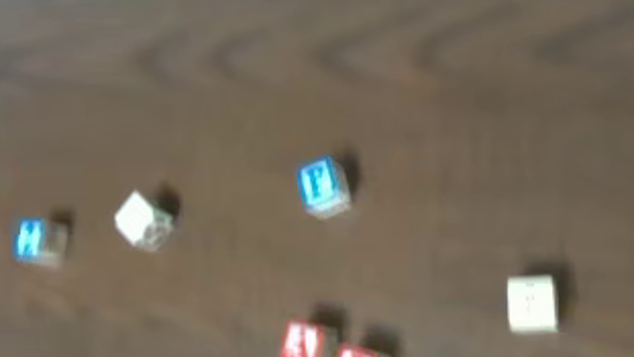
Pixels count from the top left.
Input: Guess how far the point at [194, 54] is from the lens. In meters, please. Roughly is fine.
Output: The point at [194, 54] sits about 0.66 meters away.
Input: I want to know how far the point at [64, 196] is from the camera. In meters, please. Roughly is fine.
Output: Maybe 0.68 meters.
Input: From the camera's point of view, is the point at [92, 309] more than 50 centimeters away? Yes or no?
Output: Yes.
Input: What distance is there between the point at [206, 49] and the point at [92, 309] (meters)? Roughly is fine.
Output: It's about 0.26 meters.
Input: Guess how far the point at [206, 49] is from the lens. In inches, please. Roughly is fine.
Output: Somewhere near 26 inches.
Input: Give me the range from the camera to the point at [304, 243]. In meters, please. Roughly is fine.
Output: Its depth is about 0.55 meters.
